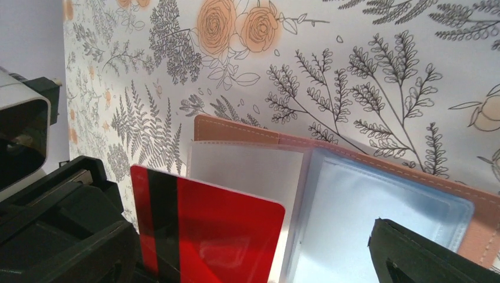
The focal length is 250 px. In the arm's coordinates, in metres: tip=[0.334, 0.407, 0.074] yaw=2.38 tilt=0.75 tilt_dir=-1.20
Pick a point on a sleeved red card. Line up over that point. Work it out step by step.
Sleeved red card: pixel (210, 226)
Spot straight below the gripper: (256, 233)
Offset right in the image ≈ -0.010 m
Offset up in the image ≈ 0.005 m
Image right, in the arm's axes = (cos(yaw), sin(yaw)) = (cos(2.38), sin(2.38)) = (-0.724, 0.690)
Image up, in the arm's axes = (-sin(yaw), cos(yaw)) = (-0.690, -0.724)
Move = offset right × image right + offset up × image up = -0.010 × (-0.724, 0.690) + 0.005 × (-0.690, -0.724) = (0.004, -0.011) m
New position = tip + move = (0.334, 0.407) + (0.004, -0.011) = (0.338, 0.396) m
Length of the move = √(0.004² + (-0.011)²) = 0.012 m
Already lined up (within 0.02 m)? 0.012 < 0.02, so yes
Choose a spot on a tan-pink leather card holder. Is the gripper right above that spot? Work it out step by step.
Tan-pink leather card holder: pixel (214, 129)
Spot straight below the gripper: (256, 233)
Offset right in the image ≈ -0.089 m
Offset up in the image ≈ 0.031 m
Image right, in the arm's axes = (cos(yaw), sin(yaw)) = (cos(2.38), sin(2.38)) = (-0.724, 0.690)
Image up, in the arm's axes = (-sin(yaw), cos(yaw)) = (-0.690, -0.724)
Move = offset right × image right + offset up × image up = -0.089 × (-0.724, 0.690) + 0.031 × (-0.690, -0.724) = (0.043, -0.084) m
New position = tip + move = (0.334, 0.407) + (0.043, -0.084) = (0.377, 0.323) m
Length of the move = √(0.043² + (-0.084)²) = 0.094 m
Lined up (within 0.02 m)? 0.094 ≥ 0.02, so no
